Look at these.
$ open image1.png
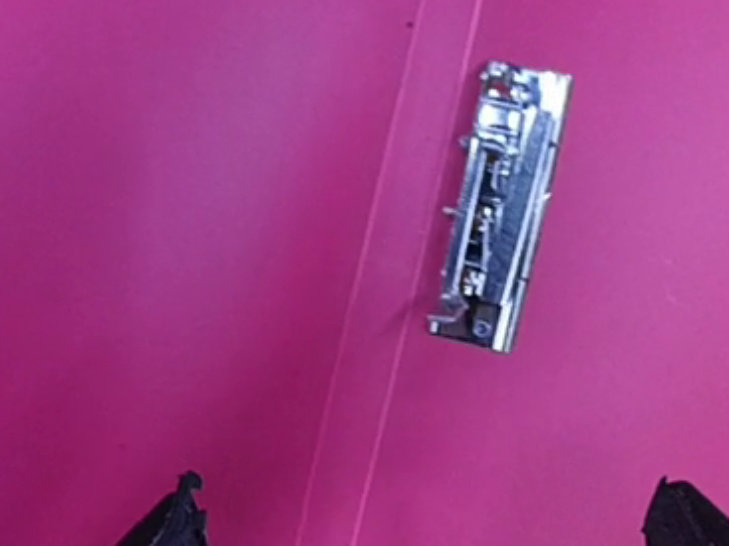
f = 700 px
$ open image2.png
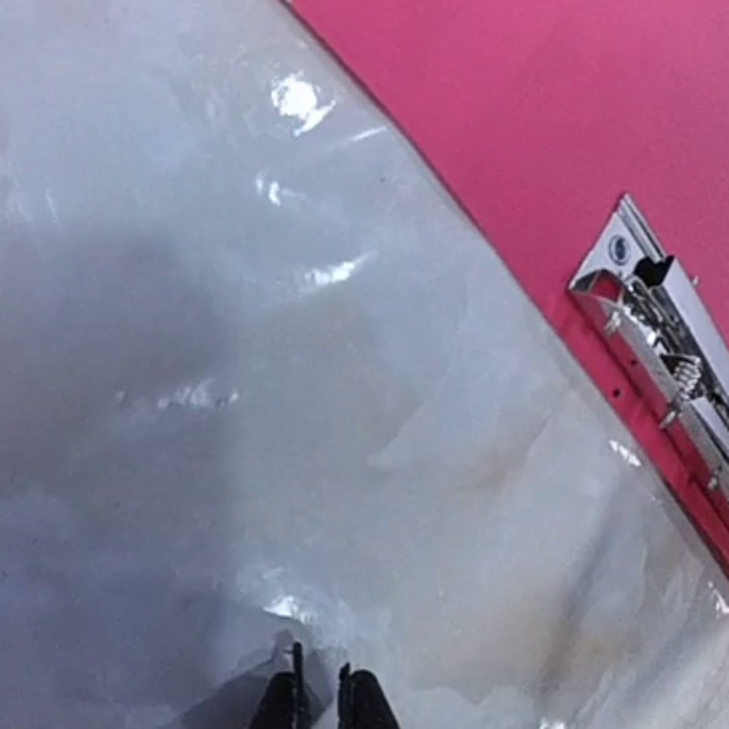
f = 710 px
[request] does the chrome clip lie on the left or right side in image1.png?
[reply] right
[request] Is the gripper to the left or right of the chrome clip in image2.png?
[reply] left
